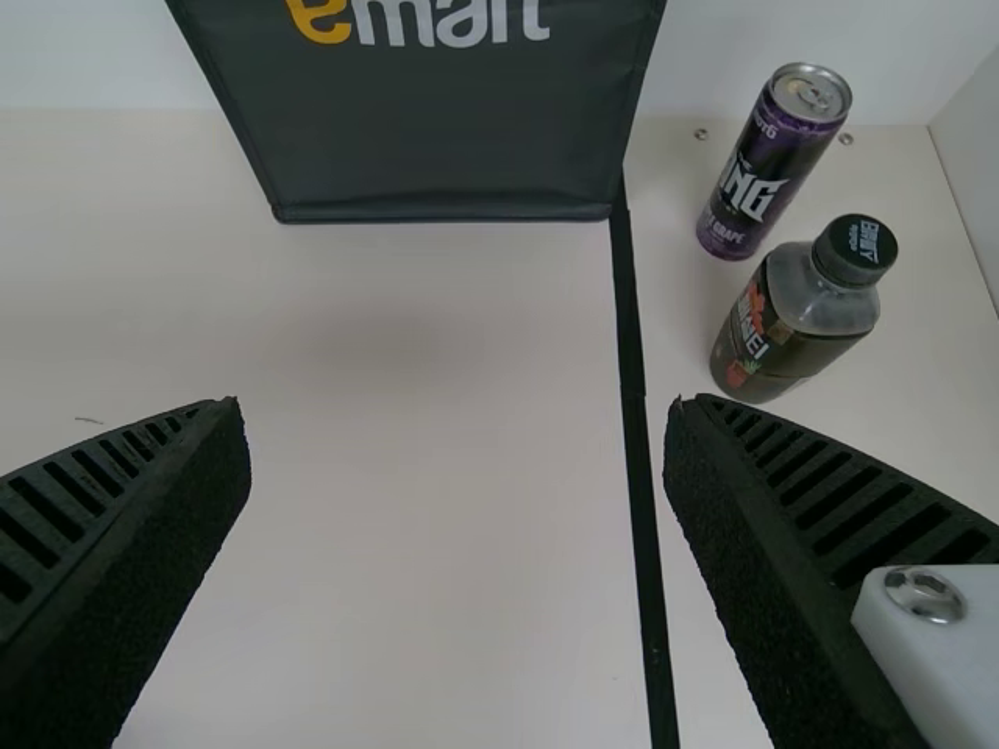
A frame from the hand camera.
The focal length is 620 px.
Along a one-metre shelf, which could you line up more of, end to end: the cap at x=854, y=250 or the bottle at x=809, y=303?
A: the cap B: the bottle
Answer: A: the cap
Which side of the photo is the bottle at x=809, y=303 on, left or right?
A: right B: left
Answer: A: right
